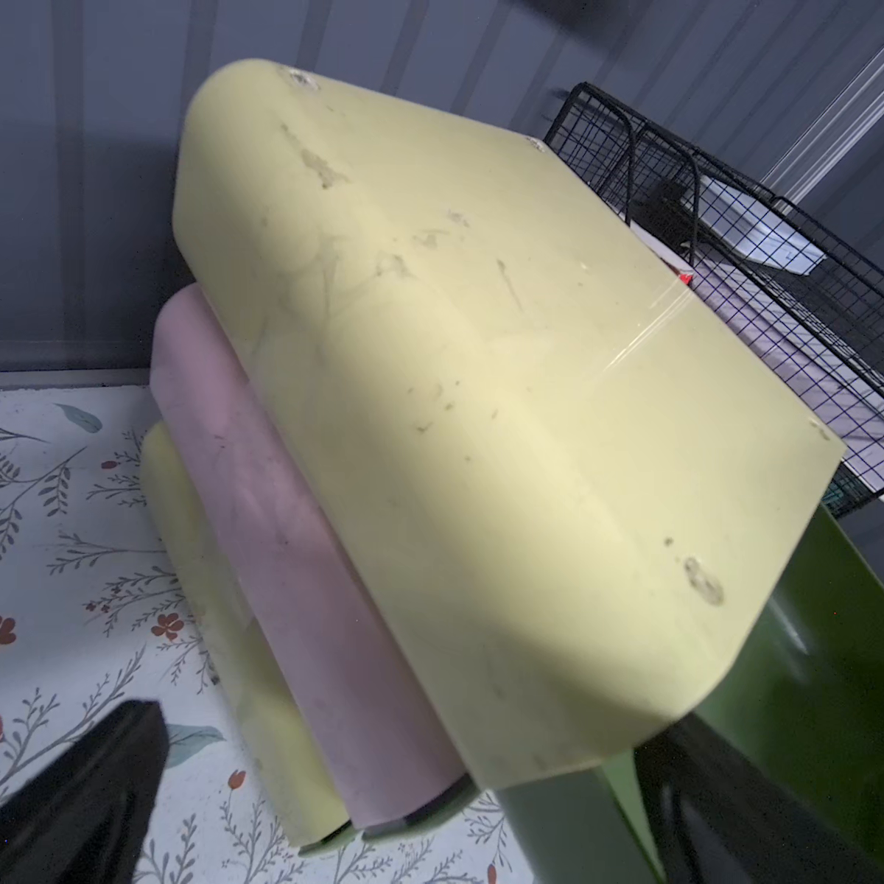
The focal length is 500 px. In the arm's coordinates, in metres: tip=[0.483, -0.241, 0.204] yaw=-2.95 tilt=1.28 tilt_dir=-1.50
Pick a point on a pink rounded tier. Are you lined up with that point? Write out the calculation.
Pink rounded tier: at (297, 550)
Where the gripper would land, going straight down: (234, 861)
Gap right in the image ≈ -0.016 m (as if seen from straight overhead; perspective puts the point's pixel right of the landing spot)
Gap up in the image ≈ 0.058 m
Image right, in the arm's axes = (cos(yaw), sin(yaw)) = (cos(-2.95), sin(-2.95)) = (-0.982, -0.190)
Image up, in the arm's axes = (-sin(yaw), cos(yaw)) = (0.190, -0.982)
Move = gap right × image right + gap up × image up = -0.016 × (-0.982, -0.190) + 0.058 × (0.190, -0.982) = (0.027, -0.054) m
New position = tip + move = (0.483, -0.241) + (0.027, -0.054) = (0.510, -0.295) m
Distance to move = √(0.027² + (-0.054)²) = 0.060 m
Lined up (within 0.02 m)? 0.060 ≥ 0.02, so no
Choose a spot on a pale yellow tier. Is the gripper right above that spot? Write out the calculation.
Pale yellow tier: at (213, 613)
Where the gripper would land, going straight down: (234, 861)
Gap right in the image ≈ -0.036 m
Gap up in the image ≈ 0.075 m
Image right, in the arm's axes = (cos(yaw), sin(yaw)) = (cos(-2.95), sin(-2.95)) = (-0.982, -0.190)
Image up, in the arm's axes = (-sin(yaw), cos(yaw)) = (0.190, -0.982)
Move = gap right × image right + gap up × image up = -0.036 × (-0.982, -0.190) + 0.075 × (0.190, -0.982) = (0.050, -0.067) m
New position = tip + move = (0.483, -0.241) + (0.050, -0.067) = (0.533, -0.308) m
Distance to move = √(0.050² + (-0.067)²) = 0.084 m
Lined up (within 0.02 m)? 0.084 ≥ 0.02, so no
